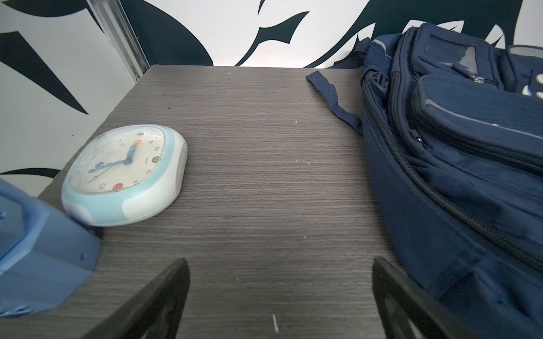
Question: For this image, determine the depth of the spot at pixel (189, 234).
Answer: 0.175 m.

Question: Judging by depth only, is the spot at pixel (446, 271) nearer to the viewer than the spot at pixel (305, 88)?
Answer: Yep.

Question: What's the camera depth reading for the spot at pixel (229, 300)?
Answer: 0.143 m.

Question: Find the distance between the spot at pixel (229, 300) and the spot at pixel (261, 86).
Answer: 0.308 m.

